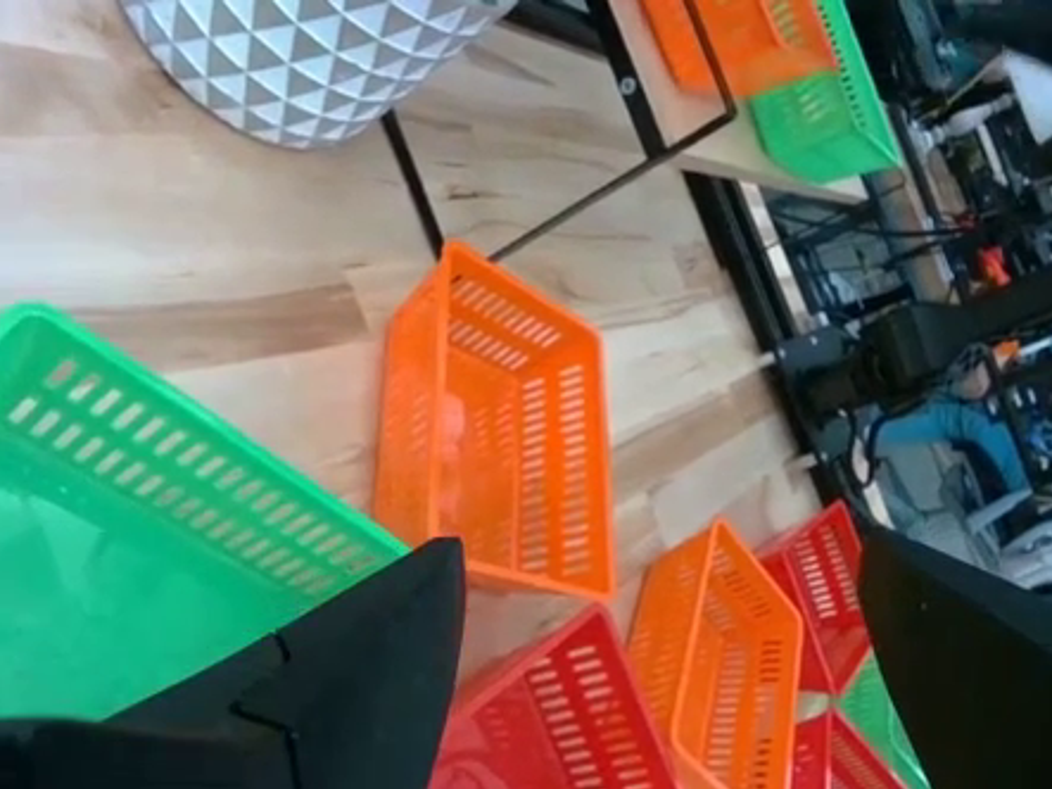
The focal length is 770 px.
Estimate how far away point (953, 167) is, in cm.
230.4
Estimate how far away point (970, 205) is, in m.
2.285
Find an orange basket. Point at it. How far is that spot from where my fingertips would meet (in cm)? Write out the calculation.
Where the fingertips would meet: at (663, 570), depth ≈ 11.0 cm
Orange basket: at (492, 428), depth ≈ 42.6 cm
Forward = object depth - fingertip depth = 42.6 - 11.0 = 31.6 cm
Right of the fingertips ≈ -6.5 cm
Down from the fingertips ≈ -2.3 cm
Distance = √(forward² + right² + down²) = √(31.6² + (-6.5)² + (-2.3)²) = 32.3 cm
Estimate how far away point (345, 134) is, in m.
0.372
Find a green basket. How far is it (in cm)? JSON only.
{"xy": [79, 543], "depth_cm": 24.9}
